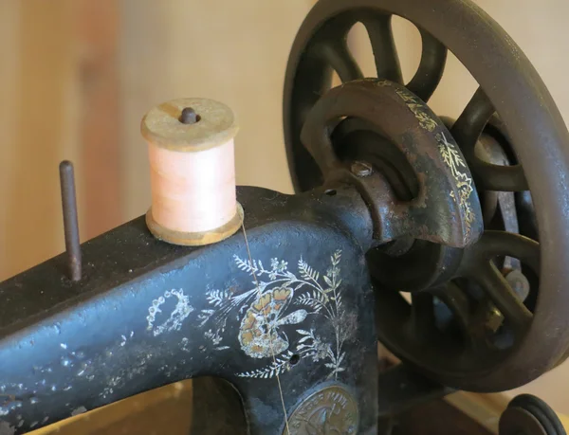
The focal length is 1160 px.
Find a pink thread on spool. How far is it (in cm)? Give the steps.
Position in the image: (192, 171)
Opposite edges: (188, 99), (195, 244)
Size in the image = √((195 - 188)² + (244 - 99)²) = 145 px
Physical size ≈ 4.6 cm
Distance = focal length · physical size / size in the image = 1160 · 4.6 / 145 = 36.8 cm
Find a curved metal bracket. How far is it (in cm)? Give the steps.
Position in the image: (420, 149)
Opposite edges: (331, 90), (475, 240)
Size in the image = √((475 - 331)² + (240 - 90)²) = 208 px
Physical size ≈ 7.1 cm
Distance = focal length · physical size / size in the image = 1160 · 7.1 / 208 = 39.6 cm
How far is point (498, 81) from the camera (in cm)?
36.8
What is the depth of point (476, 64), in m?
0.372
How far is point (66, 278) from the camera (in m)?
0.366
